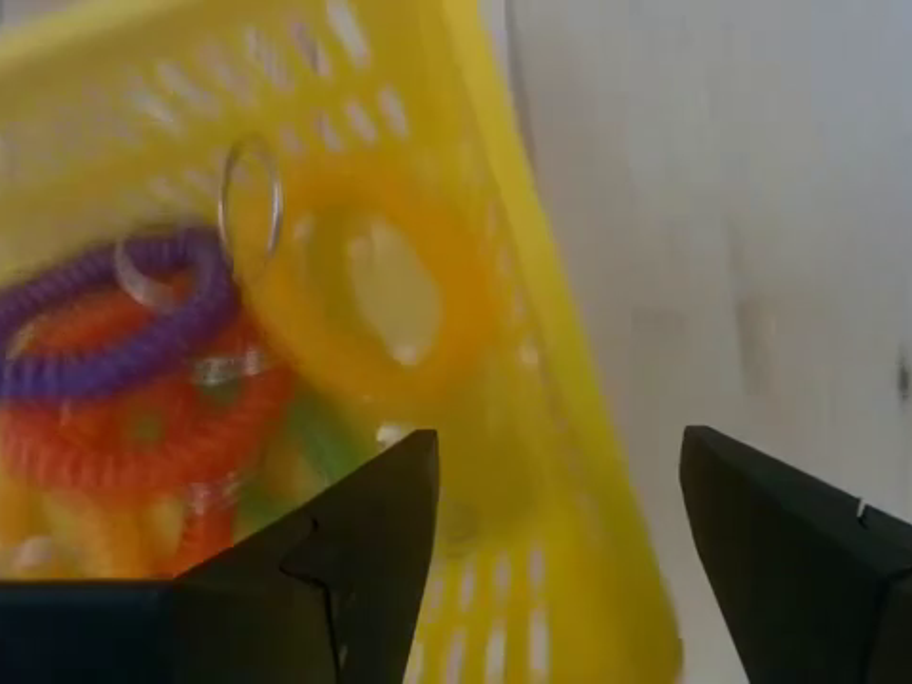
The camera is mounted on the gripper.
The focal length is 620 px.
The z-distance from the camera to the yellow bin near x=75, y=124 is 142mm.
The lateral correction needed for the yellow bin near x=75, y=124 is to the left.
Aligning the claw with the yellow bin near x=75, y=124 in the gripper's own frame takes 112mm left and 56mm up.
